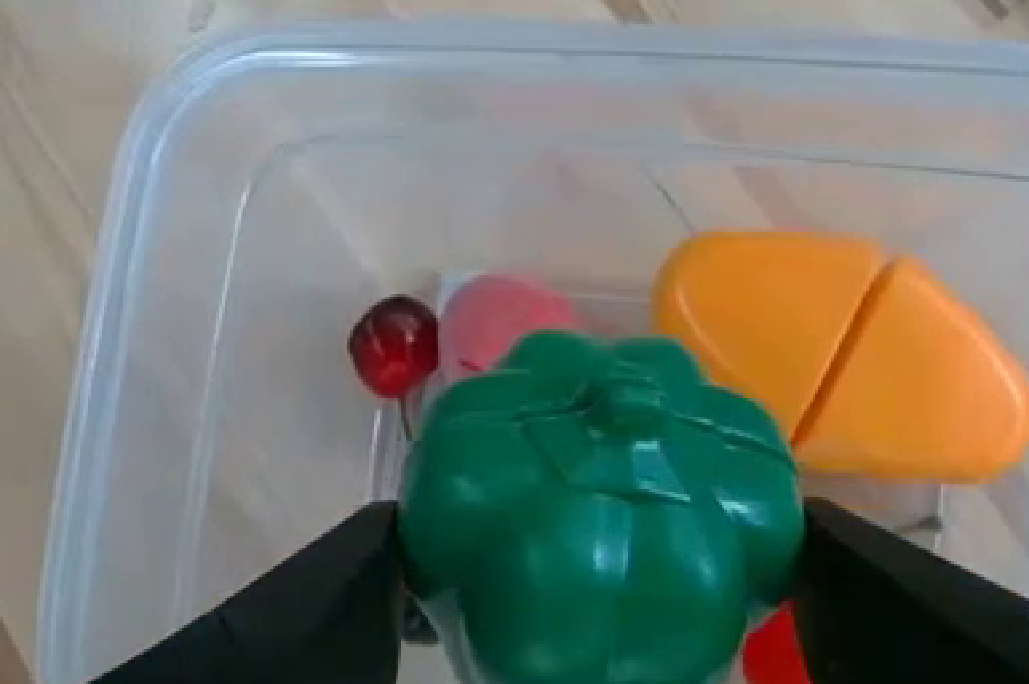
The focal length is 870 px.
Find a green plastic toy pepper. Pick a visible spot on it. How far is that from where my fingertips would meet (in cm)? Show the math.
Where the fingertips would meet: at (609, 538), depth ≈ 10.9 cm
Green plastic toy pepper: at (600, 484), depth ≈ 9.0 cm
Ahead = object depth - fingertip depth = 9.0 - 10.9 = -1.9 cm
Right of the fingertips ≈ -0.3 cm
Down from the fingertips ≈ -0.9 cm
Distance = sqrt(ahead^2 + right^2 + down^2) = sqrt((-1.9)^2 + (-0.3)^2 + (-0.9)^2) = 2.1 cm
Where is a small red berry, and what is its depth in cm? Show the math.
Position in the image: (391, 343)
Edges: (361, 380), (431, 310)
Size in pixels = sqrt((431 - 361)^2 + (380 - 310)^2) = 99 px
Actual size ≈ 2.3 cm
Distance from the camera = focal length * actual size / size in pixels = 870 * 2.3 / 99 = 20.2 cm
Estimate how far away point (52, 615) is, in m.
0.13
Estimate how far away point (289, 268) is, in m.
0.23
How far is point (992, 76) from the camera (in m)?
0.12
